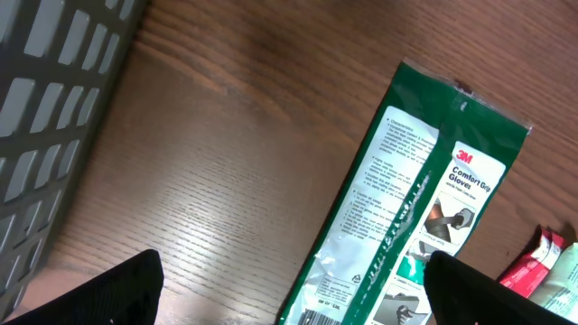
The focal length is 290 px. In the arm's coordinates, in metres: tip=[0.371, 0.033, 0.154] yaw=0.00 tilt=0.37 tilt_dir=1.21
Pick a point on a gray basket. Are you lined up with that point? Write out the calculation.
Gray basket: pixel (65, 36)
Where the gripper would land: (264, 181)
Offset right in the image ~ -0.097 m
Offset up in the image ~ 0.087 m
Image right, in the arm's axes = (cos(yaw), sin(yaw)) = (cos(0.00), sin(0.00)) = (1.000, 0.000)
Image up, in the arm's axes = (-sin(yaw), cos(yaw)) = (0.000, 1.000)
Move = offset right * image right + offset up * image up = -0.097 * (1.000, 0.000) + 0.087 * (0.000, 1.000) = (-0.097, 0.087) m
New position = tip + move = (0.371, 0.033) + (-0.097, 0.087) = (0.274, 0.120) m
Length of the move = sqrt((-0.097)**2 + 0.087**2) = 0.130 m
Lined up (within 0.02 m)? 0.130 >= 0.02, so no
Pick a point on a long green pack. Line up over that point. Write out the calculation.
Long green pack: pixel (442, 143)
Where the gripper would land: (264, 181)
Offset right in the image ~ 0.153 m
Offset up in the image ~ 0.036 m
Image right, in the arm's axes = (cos(yaw), sin(yaw)) = (cos(0.00), sin(0.00)) = (1.000, 0.000)
Image up, in the arm's axes = (-sin(yaw), cos(yaw)) = (0.000, 1.000)
Move = offset right * image right + offset up * image up = 0.153 * (1.000, 0.000) + 0.036 * (0.000, 1.000) = (0.153, 0.036) m
New position = tip + move = (0.371, 0.033) + (0.153, 0.036) = (0.524, 0.069) m
Length of the move = sqrt(0.153**2 + 0.036**2) = 0.157 m
Lined up already (within 0.02 m)? 0.157 >= 0.02, so no
